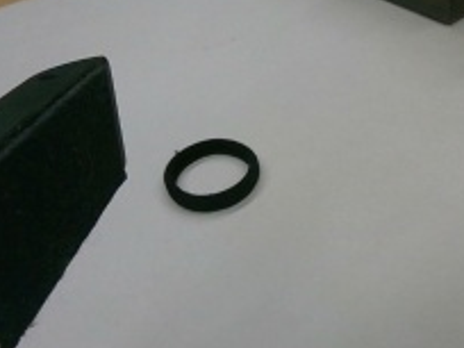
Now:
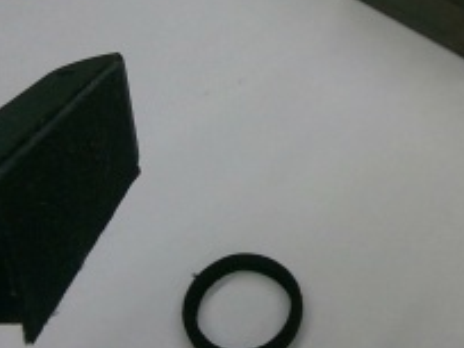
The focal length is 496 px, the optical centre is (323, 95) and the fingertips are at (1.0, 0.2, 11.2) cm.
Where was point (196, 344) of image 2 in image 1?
[174, 196]
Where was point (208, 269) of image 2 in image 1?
[188, 148]
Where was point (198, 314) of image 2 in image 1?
[177, 179]
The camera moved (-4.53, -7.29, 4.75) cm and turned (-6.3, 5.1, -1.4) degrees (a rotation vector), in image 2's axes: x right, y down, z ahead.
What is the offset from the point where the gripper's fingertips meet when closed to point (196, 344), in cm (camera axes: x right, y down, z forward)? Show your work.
In image 1: (174, 196)
Lens distortion: small
Corrected for the turn = (174, 196) rotated by (6.3, -5.1, 1.4) degrees = (125, 138)
Parallax in y = 138 - 344 = -206 px
Pixels from centre = 138 - 95 = 43 px
Depth = (focal length * move down - pixels from centre * move ahead) / parallax = (496 * (-7.29) - 43 * 4.75) / (-206) = (-3615.84 - 204.25) / (-206) = -3820.09 / (-206) = 18.5 cm
Right of the camera = (x - centre x) * depth / focal length = (196 - 323) * 18.5 / 496 = -4.7 cm
Down from the camera = (y - centre y) * depth / focal length = (344 - 95) * 18.5 / 496 = 9.3 cm
From the fingertips = (right, down, depth) - fingertips = (-4.7, 9.3, 18.5) - (1.0, 0.2, 11.2) = (-5.7, 9.1, 7.3) cm
Between the fingers? no
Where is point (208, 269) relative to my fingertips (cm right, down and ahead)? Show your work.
In image 1: (188, 148)
Lens distortion: small
Corrected for the turn = (188, 148) rotated by (6.3, -5.1, 1.4) degrees = (139, 90)
Parallax in y = 90 - 269 = -179 px
Pixels from centre = 90 - 95 = -5 px
Depth = (focal length * move down - pixels from centre * move ahead) / parallax = (496 * (-7.29) - (-5) * 4.75) / (-179) = (-3615.84 - (-23.75)) / (-179) = -3592.09 / (-179) = 20.1 cm
Right of the camera = (x - centre x) * depth / focal length = (208 - 323) * 20.1 / 496 = -4.7 cm
Down from the camera = (y - centre y) * depth / focal length = (269 - 95) * 20.1 / 496 = 7.1 cm
From the fingertips = (right, down, depth) - fingertips = (-4.7, 7.1, 20.1) - (1.0, 0.2, 11.2) = (-5.7, 6.9, 8.9) cm
Between the fingers? no
